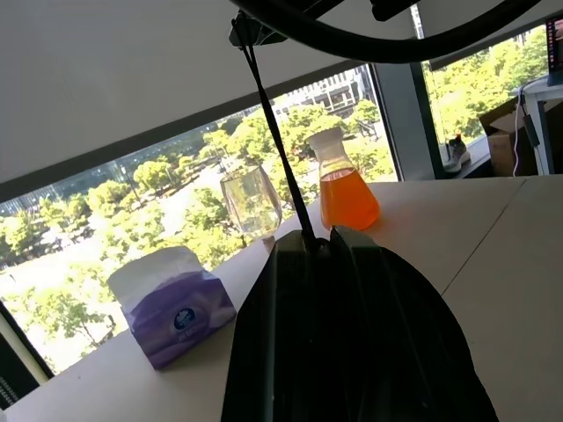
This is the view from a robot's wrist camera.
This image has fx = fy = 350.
In this photo, of the spot at (354, 177) and the spot at (450, 287), the one closer to the camera is the spot at (450, 287).
Out of the spot at (190, 336) and the spot at (364, 286), closest to the camera is the spot at (364, 286).
The depth at the spot at (449, 376) is 2 inches.
The camera sees the spot at (305, 225) at a depth of 5 inches.
The distance of the spot at (354, 177) from the spot at (305, 225) is about 15 inches.
The straight-line distance between the spot at (190, 336) and the spot at (364, 286) is 14 inches.
Taking depth into account, the spot at (395, 298) and the spot at (450, 287) are 10 inches apart.
